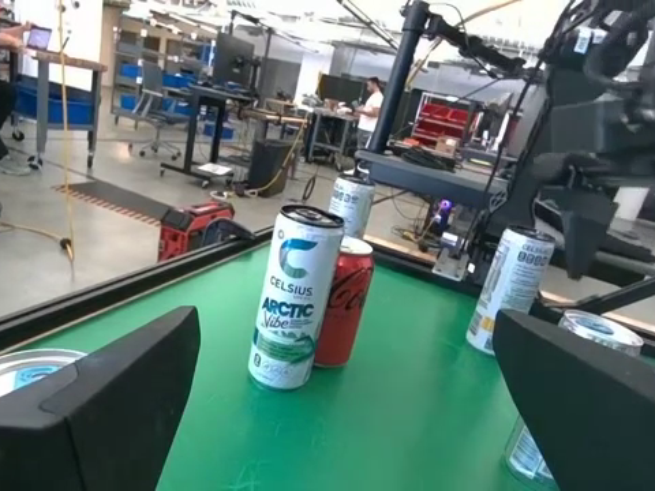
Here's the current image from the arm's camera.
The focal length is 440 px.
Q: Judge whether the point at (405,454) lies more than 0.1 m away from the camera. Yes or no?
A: yes
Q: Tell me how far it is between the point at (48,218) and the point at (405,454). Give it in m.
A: around 2.651 m
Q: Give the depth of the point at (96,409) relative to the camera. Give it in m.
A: around 0.062 m
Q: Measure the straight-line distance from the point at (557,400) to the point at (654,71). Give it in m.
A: around 0.302 m
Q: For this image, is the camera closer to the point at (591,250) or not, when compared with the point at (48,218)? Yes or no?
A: yes
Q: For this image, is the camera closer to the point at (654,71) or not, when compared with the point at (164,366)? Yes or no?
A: no
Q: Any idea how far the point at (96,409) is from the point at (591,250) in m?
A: around 0.391 m
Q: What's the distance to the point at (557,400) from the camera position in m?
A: around 0.086 m
